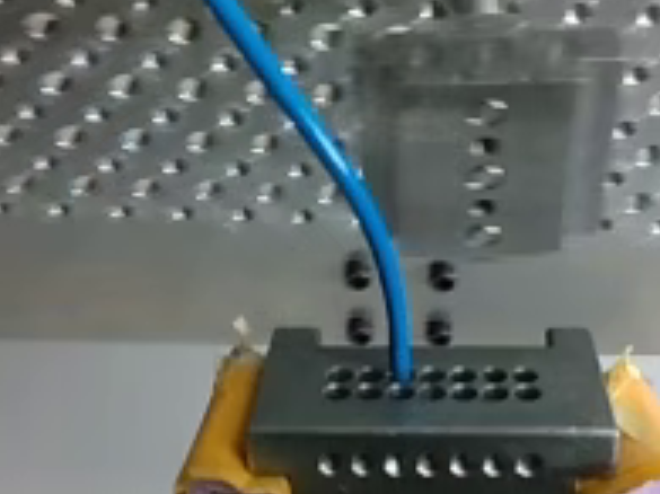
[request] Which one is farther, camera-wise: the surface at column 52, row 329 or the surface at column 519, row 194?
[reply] The surface at column 52, row 329
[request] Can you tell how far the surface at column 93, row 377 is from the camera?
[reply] 41.6 cm
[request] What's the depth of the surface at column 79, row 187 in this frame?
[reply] 34.5 cm
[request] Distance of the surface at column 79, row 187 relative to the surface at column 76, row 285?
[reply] 4.7 cm
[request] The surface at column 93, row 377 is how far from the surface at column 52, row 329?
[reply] 3.1 cm
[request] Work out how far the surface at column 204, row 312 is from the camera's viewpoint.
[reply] 38.2 cm
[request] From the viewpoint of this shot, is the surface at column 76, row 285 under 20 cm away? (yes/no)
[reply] No
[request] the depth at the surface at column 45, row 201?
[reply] 34.8 cm
